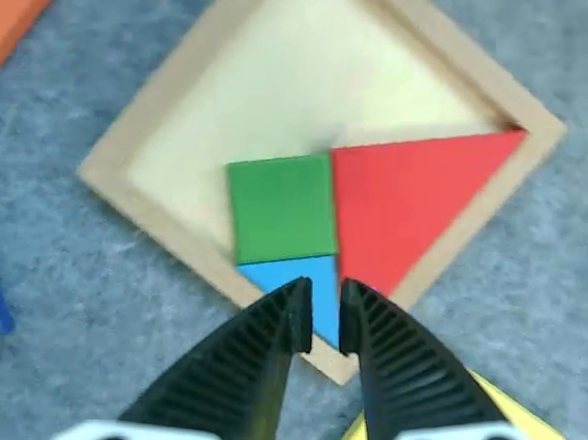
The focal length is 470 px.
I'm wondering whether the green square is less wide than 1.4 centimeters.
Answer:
No
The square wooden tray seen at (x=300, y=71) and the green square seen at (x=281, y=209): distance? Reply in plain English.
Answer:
About 4.8 centimeters.
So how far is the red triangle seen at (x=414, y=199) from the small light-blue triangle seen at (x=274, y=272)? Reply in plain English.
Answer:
Somewhere around 5.5 centimeters.
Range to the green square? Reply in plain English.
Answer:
The camera is 15.8 centimeters from the green square.
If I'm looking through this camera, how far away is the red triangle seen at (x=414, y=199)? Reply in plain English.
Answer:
The red triangle seen at (x=414, y=199) sits about 16.0 centimeters away.
